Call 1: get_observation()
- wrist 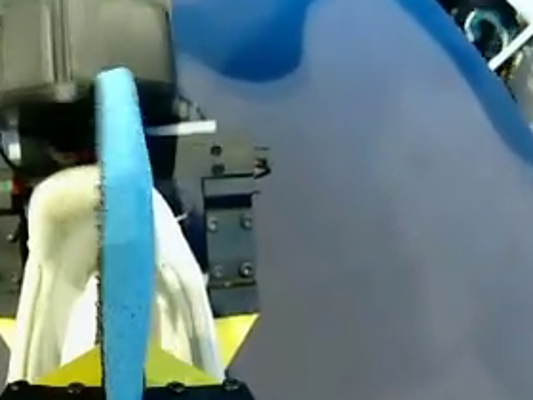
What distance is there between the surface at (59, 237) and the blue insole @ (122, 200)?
2.7 inches
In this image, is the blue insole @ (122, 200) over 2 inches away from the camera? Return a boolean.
true
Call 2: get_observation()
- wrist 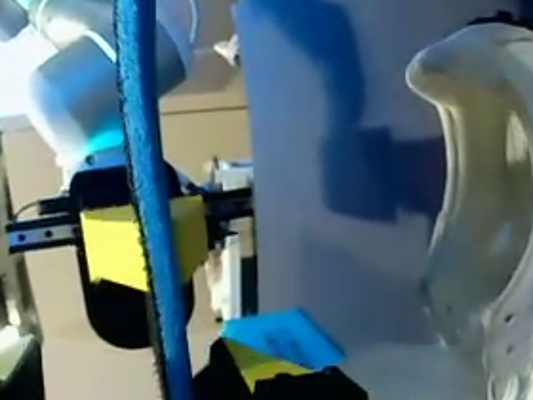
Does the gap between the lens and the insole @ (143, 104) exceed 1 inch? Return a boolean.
true
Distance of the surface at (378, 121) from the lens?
16.6 inches
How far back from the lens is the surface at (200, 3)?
77.4 inches
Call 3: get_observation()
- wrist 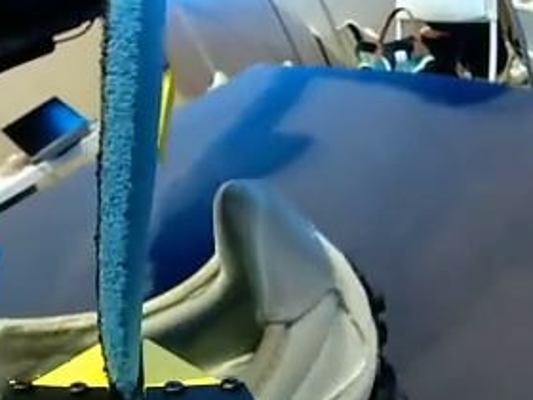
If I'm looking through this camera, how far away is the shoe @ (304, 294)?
4.7 inches
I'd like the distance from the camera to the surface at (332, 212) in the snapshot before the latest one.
22.2 inches
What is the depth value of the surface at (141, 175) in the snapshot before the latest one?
3.1 inches
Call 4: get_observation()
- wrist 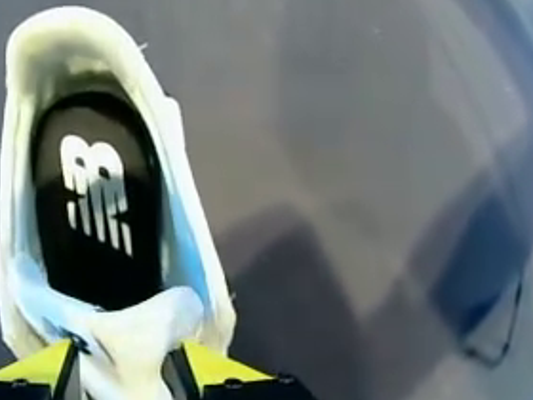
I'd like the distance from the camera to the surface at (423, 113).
11.5 inches
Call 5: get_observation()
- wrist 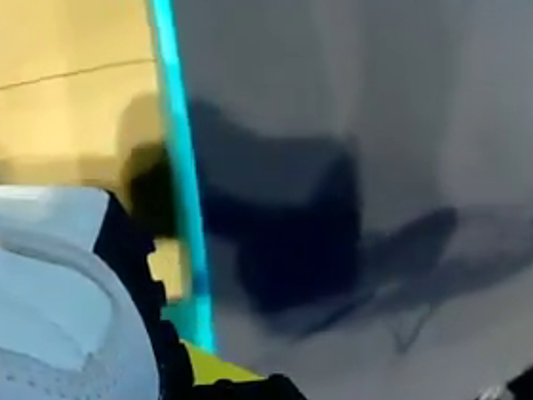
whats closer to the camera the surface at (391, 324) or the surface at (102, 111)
the surface at (102, 111)
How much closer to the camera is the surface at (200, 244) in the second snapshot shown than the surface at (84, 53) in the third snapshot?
68.5 inches
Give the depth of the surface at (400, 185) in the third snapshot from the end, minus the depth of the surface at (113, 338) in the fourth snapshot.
8.1 inches
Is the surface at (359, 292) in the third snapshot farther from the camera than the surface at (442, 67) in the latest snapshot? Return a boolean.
false
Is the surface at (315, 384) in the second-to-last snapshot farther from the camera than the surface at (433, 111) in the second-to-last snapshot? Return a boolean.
false
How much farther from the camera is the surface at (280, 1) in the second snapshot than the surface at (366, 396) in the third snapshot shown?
19.7 inches
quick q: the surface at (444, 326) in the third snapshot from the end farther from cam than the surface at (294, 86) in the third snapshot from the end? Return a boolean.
false
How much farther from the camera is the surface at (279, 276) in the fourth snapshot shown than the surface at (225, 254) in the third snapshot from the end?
4.1 inches
